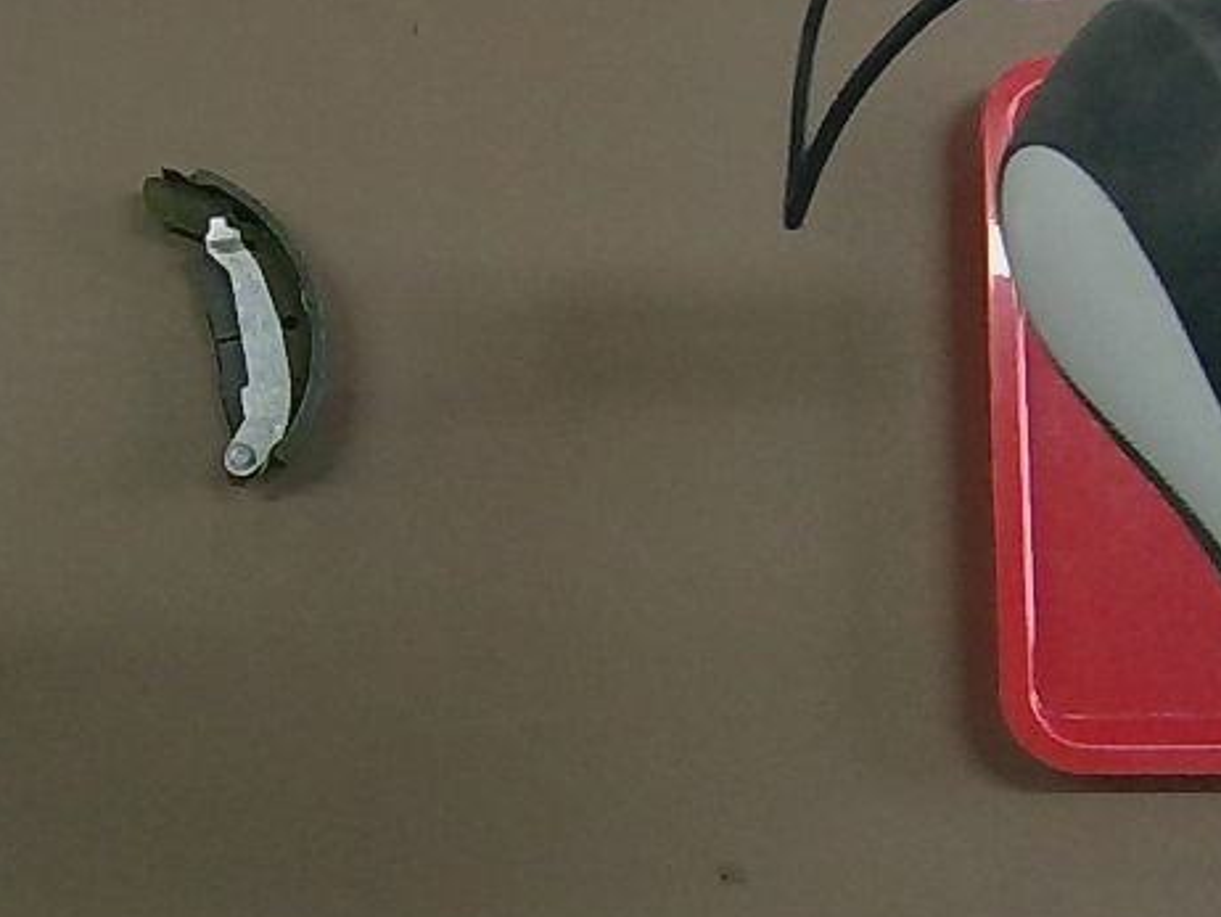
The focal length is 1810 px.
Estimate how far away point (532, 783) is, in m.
0.841
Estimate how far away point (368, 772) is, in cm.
84.4
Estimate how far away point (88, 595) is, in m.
0.848
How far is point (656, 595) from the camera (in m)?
0.849
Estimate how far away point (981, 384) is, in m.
0.858
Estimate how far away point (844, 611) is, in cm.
84.7
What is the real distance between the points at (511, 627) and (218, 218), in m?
0.236
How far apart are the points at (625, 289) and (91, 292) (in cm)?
25.6
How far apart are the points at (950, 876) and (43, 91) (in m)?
0.568
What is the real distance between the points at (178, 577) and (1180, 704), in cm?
47.0
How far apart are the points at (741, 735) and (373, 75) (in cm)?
36.0
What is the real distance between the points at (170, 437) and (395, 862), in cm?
22.5
